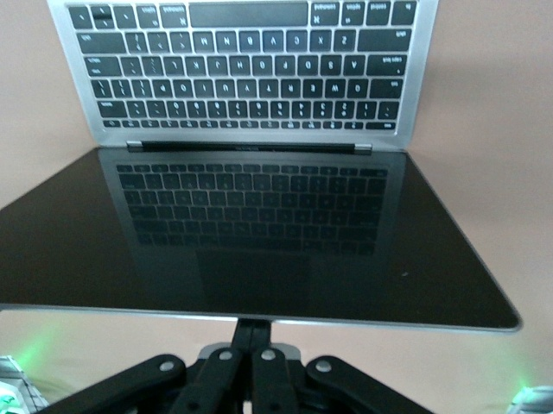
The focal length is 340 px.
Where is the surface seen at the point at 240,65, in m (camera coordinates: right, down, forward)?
(-0.032, -0.120, 0.279)

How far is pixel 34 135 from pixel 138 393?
1.107 feet

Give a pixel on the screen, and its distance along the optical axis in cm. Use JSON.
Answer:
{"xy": [258, 234], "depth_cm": 19.9}

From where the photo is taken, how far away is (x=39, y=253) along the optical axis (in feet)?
0.600

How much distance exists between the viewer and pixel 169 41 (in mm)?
274

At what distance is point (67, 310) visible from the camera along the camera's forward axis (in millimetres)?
152

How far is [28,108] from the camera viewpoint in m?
0.317

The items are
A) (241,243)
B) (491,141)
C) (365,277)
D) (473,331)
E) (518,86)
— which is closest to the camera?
(473,331)

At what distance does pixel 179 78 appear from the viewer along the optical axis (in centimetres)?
28.9

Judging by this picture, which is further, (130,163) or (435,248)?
(130,163)

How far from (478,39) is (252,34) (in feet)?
0.589

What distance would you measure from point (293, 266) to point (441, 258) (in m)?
0.079

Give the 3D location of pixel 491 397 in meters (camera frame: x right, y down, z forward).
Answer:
(0.331, 0.295, 0.517)

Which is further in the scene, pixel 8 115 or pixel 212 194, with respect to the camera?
pixel 8 115

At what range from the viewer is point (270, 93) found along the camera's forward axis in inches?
11.41

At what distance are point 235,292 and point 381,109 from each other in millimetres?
214

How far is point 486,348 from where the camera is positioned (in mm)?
457

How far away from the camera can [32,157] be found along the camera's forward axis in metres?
0.346
